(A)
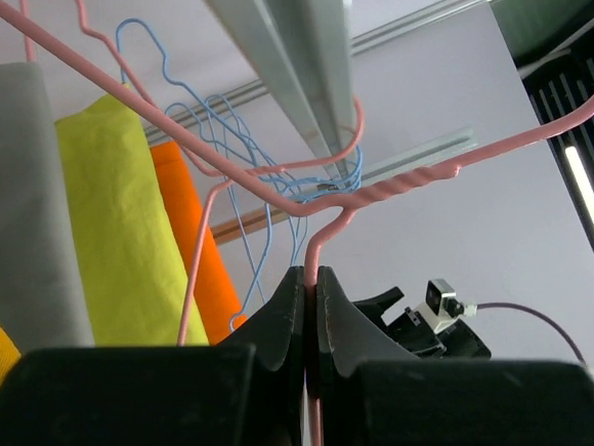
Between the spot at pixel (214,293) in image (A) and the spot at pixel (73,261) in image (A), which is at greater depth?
The spot at pixel (214,293) in image (A) is more distant.
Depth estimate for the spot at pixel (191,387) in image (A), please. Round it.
3 cm.
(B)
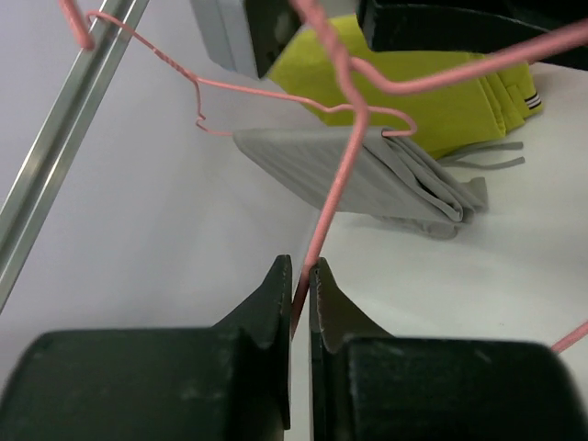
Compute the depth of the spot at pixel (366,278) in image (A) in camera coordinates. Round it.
About 91 cm from the camera.
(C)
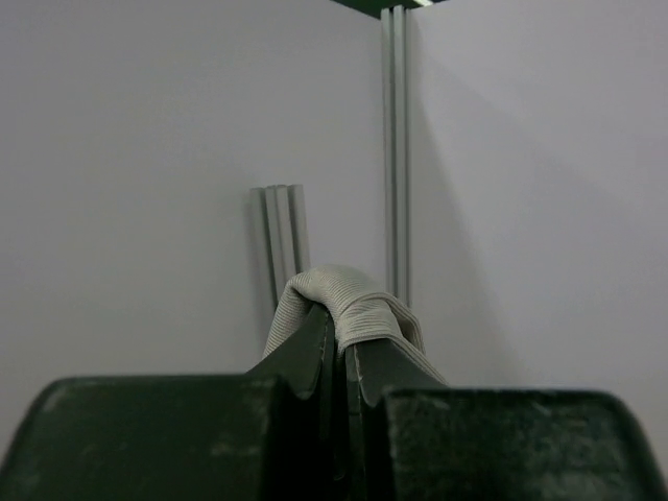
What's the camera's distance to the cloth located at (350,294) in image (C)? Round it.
Depth: 12 cm.
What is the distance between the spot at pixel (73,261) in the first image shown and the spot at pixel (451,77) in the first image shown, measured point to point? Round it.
Straight line: 87 cm.
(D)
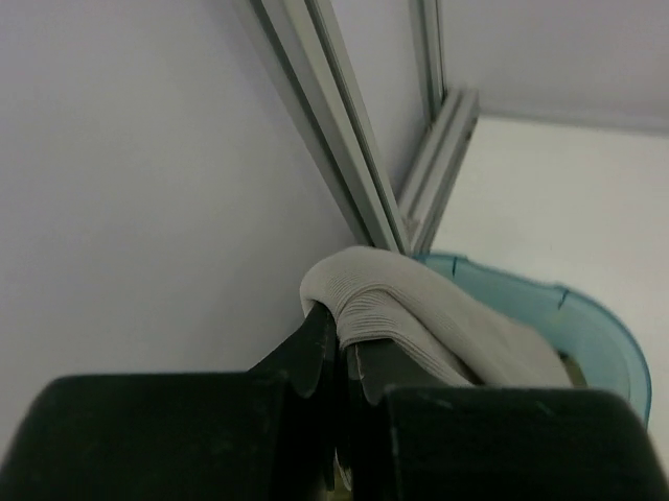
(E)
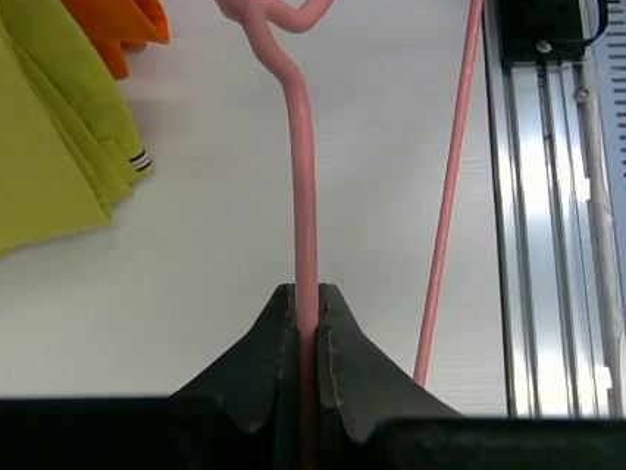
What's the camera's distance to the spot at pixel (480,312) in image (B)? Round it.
I'd say 46 cm.
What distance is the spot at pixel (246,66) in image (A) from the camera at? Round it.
Roughly 84 cm.
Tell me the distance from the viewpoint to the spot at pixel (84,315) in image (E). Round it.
Depth: 47 cm.
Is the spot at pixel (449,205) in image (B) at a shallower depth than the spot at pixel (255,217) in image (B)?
Yes.
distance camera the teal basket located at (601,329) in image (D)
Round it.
34 cm, roughly.
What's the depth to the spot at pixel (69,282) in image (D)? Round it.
Roughly 18 cm.
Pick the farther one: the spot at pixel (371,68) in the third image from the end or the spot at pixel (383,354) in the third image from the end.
It would be the spot at pixel (371,68) in the third image from the end.
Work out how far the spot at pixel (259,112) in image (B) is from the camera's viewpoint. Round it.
74 cm.
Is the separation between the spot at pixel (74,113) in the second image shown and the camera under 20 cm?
No.
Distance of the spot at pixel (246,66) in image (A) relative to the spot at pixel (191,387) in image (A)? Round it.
Around 88 cm, point to point.
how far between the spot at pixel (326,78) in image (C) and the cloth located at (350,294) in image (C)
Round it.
Somewhere around 43 cm.
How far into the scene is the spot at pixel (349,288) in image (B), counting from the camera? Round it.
I'd say 65 cm.
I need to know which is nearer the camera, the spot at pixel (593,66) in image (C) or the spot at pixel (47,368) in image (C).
The spot at pixel (47,368) in image (C), by the look of it.
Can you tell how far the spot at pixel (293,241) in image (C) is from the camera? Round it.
The camera is 42 cm from the spot at pixel (293,241) in image (C).
